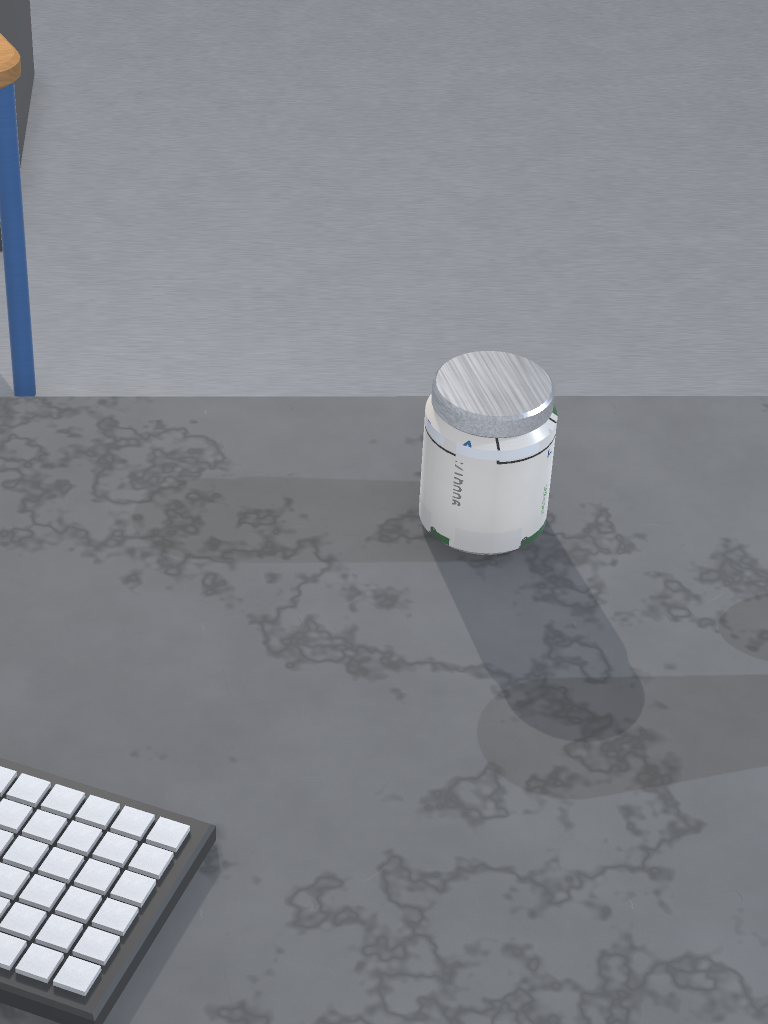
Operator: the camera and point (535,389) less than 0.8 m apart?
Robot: no
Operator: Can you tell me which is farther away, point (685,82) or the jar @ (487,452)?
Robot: point (685,82)
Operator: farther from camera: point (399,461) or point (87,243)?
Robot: point (87,243)
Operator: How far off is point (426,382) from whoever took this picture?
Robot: 2.75 m
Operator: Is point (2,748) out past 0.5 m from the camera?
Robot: yes
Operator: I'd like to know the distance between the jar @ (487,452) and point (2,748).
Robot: 0.31 m
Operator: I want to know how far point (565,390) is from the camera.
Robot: 2.75 m
